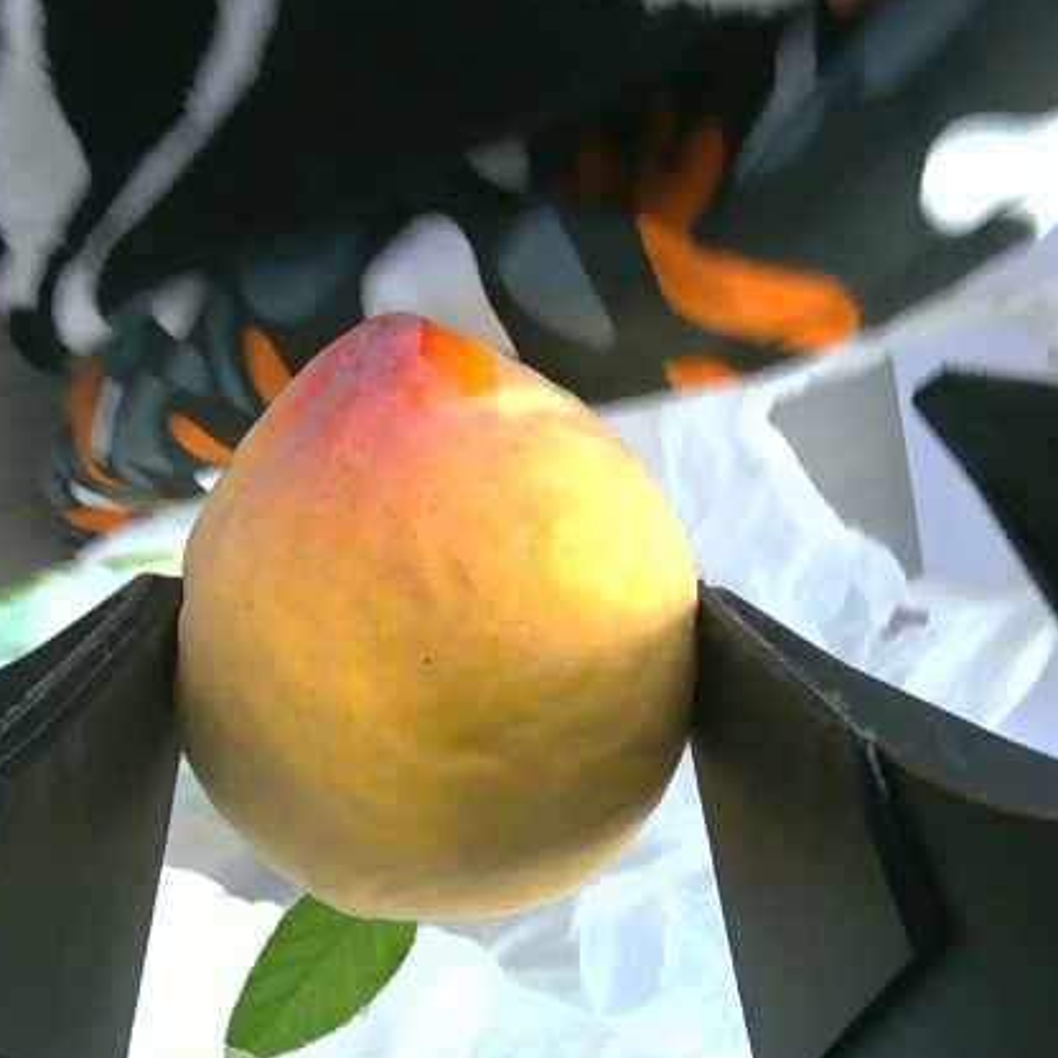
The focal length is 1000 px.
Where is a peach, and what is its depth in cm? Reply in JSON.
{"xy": [438, 634], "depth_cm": 11.4}
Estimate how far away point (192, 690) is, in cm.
12.7
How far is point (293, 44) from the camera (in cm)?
15.8
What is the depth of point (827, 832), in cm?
9.1
